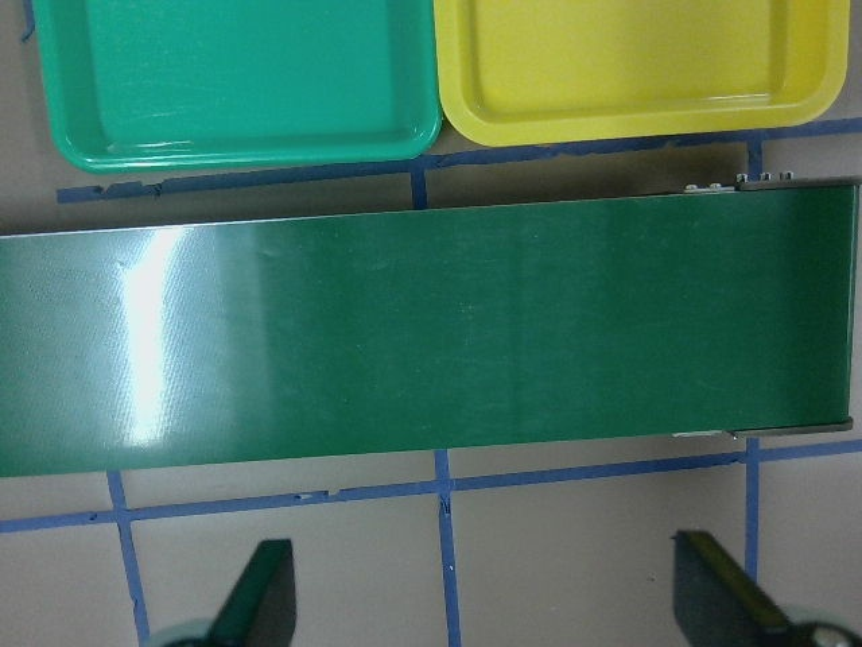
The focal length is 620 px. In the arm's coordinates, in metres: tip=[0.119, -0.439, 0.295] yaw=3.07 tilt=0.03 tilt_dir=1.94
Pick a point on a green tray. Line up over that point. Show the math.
Green tray: at (159, 84)
Going straight down, the gripper lands at: (450, 375)
Gap right in the picture ≈ -0.190 m
Gap up in the picture ≈ 0.190 m
Picture right, in the arm's axes = (cos(yaw), sin(yaw)) = (cos(3.07), sin(3.07)) = (-0.997, 0.072)
Picture up, in the arm's axes = (-sin(yaw), cos(yaw)) = (-0.072, -0.997)
Move = gap right * picture right + gap up * picture up = -0.190 * (-0.997, 0.072) + 0.190 * (-0.072, -0.997) = (0.176, -0.203) m
Target = tip + move = (0.119, -0.439) + (0.176, -0.203) = (0.295, -0.642) m
Distance to move = sqrt(0.176^2 + (-0.203)^2) = 0.269 m
Lined up already (within 0.02 m)? 0.269 >= 0.02, so no
